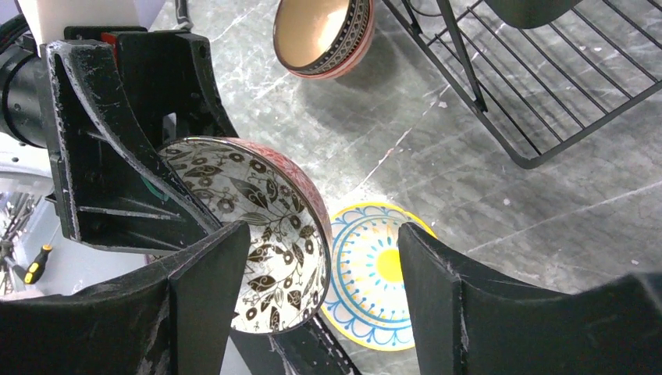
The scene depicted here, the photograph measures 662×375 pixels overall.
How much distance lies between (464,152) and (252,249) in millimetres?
225

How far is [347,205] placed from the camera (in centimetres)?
37.6

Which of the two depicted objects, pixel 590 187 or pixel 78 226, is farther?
pixel 590 187

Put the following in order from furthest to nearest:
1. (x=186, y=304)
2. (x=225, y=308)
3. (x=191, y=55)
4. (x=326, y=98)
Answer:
(x=326, y=98) → (x=191, y=55) → (x=225, y=308) → (x=186, y=304)

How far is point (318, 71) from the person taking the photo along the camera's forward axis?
0.33 meters

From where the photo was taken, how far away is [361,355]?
350 mm

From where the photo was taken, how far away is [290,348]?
38.7 cm

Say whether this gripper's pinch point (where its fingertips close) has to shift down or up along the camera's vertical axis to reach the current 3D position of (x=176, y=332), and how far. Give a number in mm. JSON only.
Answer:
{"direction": "down", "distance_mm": 17}

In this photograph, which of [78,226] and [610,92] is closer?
[78,226]

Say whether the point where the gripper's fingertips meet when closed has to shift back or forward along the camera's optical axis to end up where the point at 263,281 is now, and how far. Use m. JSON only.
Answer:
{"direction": "forward", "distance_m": 0.040}

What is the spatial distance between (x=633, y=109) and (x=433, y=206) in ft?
0.57

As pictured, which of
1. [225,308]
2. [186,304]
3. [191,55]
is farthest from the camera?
[191,55]

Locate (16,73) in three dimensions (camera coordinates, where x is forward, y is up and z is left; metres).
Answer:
(0.174, 0.059, 0.167)

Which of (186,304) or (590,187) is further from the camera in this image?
(590,187)

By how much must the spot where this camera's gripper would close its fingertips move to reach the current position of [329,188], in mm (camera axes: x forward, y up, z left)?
(239, 16, 3)

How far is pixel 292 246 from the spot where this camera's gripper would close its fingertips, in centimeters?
4.2

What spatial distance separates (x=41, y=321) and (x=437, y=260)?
0.09 meters

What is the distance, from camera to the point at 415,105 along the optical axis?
0.35m

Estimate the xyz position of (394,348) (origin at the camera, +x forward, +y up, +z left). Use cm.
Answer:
(26.9, -13.0, -4.6)

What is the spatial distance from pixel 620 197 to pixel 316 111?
30.4 cm

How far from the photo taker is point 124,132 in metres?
0.15

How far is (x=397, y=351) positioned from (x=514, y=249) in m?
0.15

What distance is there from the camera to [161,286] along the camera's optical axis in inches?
3.05

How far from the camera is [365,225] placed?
0.31 m

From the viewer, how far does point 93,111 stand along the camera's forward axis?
0.14m

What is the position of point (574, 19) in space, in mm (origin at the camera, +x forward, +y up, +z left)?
(292, 145, -207)

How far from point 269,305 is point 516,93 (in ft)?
0.91
